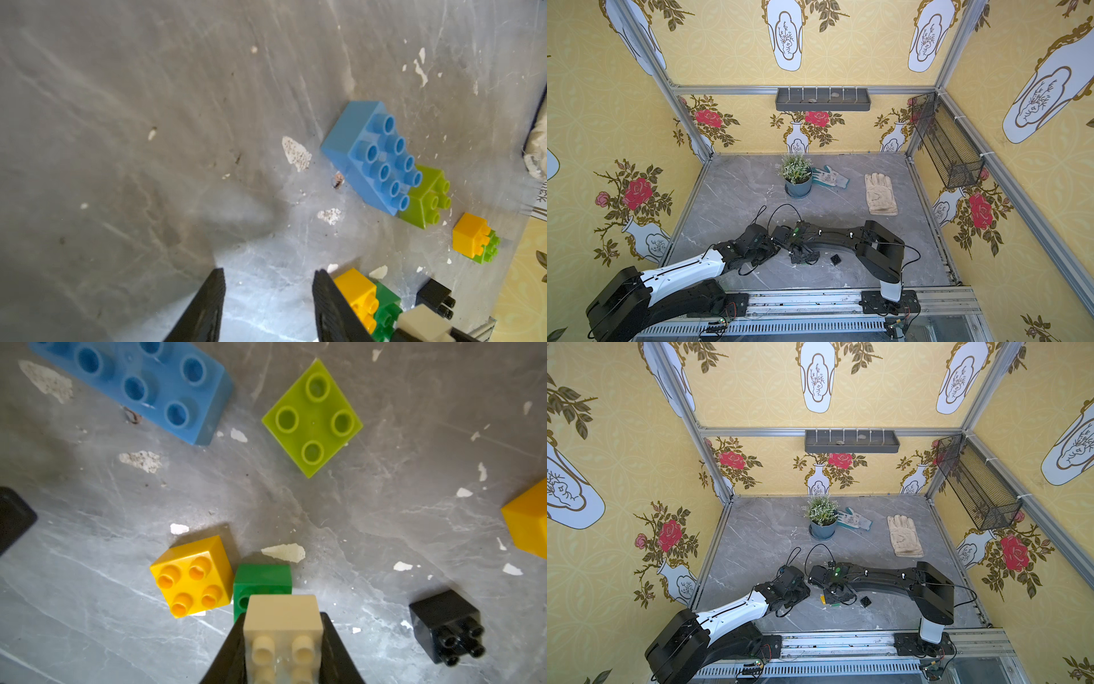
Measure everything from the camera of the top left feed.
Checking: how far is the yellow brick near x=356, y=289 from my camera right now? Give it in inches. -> About 5.7 inches from the camera.
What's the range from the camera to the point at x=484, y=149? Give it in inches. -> It's roughly 9.9 inches from the lens.
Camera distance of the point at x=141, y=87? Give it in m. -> 0.068 meters or so.
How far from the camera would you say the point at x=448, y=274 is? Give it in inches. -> About 11.1 inches from the camera.
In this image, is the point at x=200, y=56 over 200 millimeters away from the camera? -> no
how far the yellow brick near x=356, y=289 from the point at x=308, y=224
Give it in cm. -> Approximately 6.0 centimeters.
